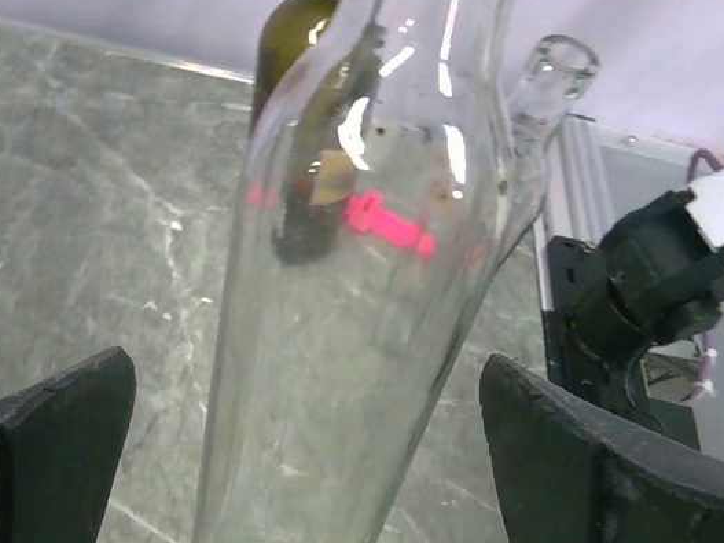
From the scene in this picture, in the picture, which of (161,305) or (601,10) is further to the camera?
(601,10)

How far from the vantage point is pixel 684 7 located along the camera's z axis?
58.6cm

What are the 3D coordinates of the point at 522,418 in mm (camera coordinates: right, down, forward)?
(32, 30, 120)

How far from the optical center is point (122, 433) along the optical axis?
0.454ft

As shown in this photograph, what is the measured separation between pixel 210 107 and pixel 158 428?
31.8cm

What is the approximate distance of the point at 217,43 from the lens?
0.631 m

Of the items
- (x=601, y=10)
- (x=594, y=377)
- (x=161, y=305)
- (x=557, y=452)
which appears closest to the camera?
(x=557, y=452)

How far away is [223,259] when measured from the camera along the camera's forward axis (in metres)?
0.475

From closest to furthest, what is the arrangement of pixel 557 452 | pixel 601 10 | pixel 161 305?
pixel 557 452 → pixel 161 305 → pixel 601 10

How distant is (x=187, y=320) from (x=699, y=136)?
2.018 ft

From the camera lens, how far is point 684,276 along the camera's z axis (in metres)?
0.395

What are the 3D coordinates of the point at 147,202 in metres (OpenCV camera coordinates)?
(-0.179, -0.057, 0.488)

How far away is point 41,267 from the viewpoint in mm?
432

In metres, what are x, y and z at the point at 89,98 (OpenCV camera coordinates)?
(-0.252, -0.160, 0.539)

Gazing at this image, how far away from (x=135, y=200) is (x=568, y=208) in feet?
1.345

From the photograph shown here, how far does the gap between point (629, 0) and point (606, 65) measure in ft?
0.236

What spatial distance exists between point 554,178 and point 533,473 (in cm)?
55.3

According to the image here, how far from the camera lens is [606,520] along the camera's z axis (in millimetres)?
85

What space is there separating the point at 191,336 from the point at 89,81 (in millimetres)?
288

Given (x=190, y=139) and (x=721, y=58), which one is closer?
(x=190, y=139)

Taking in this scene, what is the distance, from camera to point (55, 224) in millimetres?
455

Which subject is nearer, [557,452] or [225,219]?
[557,452]

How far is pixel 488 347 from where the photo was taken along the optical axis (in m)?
0.487
